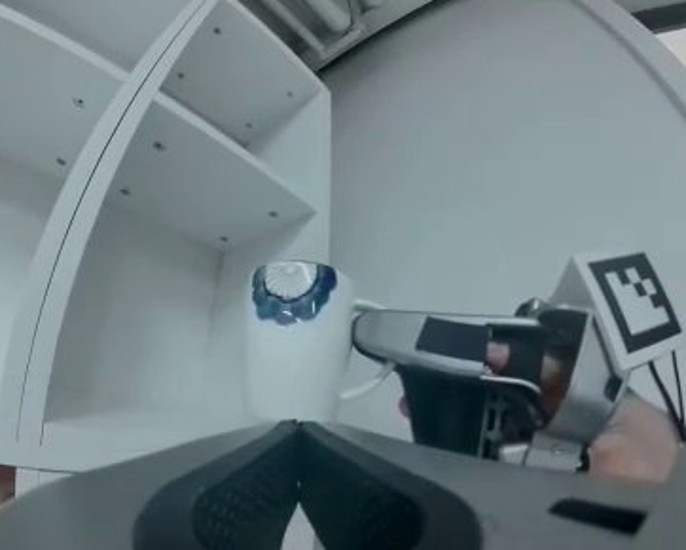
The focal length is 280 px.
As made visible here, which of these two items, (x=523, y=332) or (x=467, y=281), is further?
(x=467, y=281)

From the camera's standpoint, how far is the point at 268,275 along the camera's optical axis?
0.562ft

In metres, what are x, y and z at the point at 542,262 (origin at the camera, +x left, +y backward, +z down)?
(-0.409, -0.540, -0.026)

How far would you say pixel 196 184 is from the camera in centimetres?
34.3

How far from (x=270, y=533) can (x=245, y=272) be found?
42.9cm

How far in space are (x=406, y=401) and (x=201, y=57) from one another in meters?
0.63

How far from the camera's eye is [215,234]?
465 mm

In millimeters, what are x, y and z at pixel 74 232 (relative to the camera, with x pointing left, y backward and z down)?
(185, -148, -32)

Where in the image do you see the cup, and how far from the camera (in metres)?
(294, 348), 0.157 metres

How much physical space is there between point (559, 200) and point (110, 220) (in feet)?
2.80

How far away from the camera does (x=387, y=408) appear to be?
1.998ft

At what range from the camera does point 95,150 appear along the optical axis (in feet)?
0.55

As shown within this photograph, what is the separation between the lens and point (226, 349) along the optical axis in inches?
17.09

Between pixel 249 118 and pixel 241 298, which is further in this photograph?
pixel 249 118

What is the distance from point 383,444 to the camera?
8.6 centimetres

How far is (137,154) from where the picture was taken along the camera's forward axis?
0.28 meters

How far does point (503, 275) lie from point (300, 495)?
60.1cm

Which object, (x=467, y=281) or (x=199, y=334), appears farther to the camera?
(x=467, y=281)
